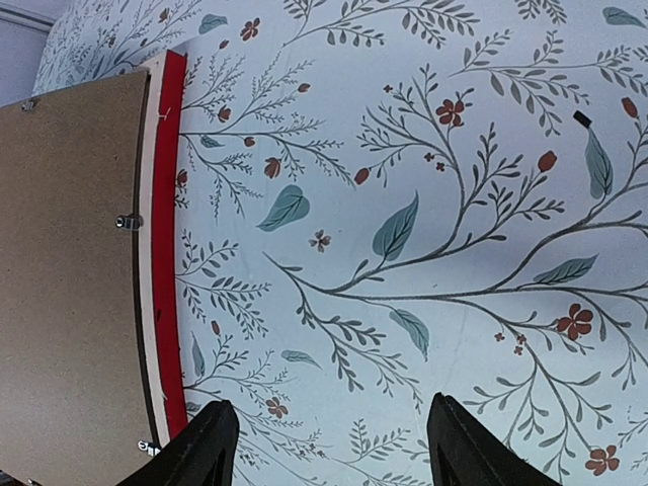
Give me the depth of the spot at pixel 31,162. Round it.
0.21 meters

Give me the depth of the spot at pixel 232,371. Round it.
0.20 meters

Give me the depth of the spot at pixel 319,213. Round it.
0.17 meters

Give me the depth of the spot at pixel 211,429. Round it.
0.08 meters

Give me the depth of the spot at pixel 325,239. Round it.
0.17 meters

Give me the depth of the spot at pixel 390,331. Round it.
0.15 meters

